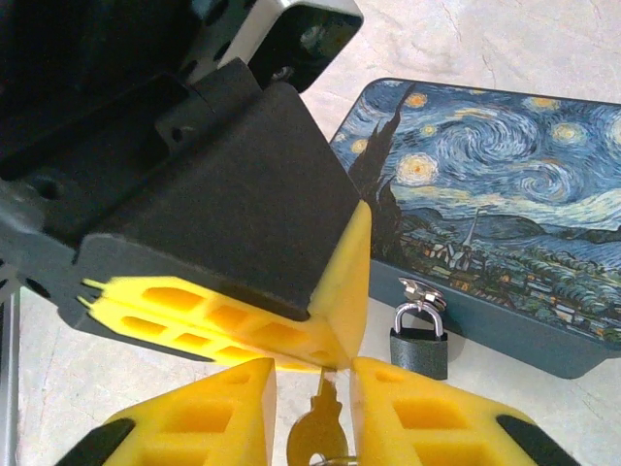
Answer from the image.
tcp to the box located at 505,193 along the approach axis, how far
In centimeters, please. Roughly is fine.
About 11 cm.

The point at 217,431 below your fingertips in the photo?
Yes.

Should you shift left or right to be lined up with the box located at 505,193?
Right.

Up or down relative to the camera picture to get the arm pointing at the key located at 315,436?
Down.

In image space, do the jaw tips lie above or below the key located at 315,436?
Above.

